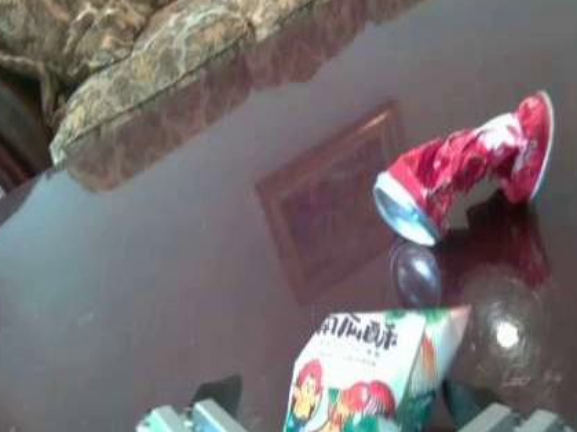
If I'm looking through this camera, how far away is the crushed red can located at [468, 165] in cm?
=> 27.9
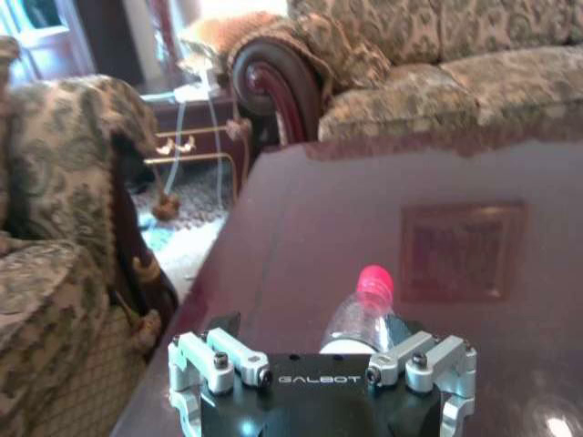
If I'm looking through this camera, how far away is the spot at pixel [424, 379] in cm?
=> 11.6
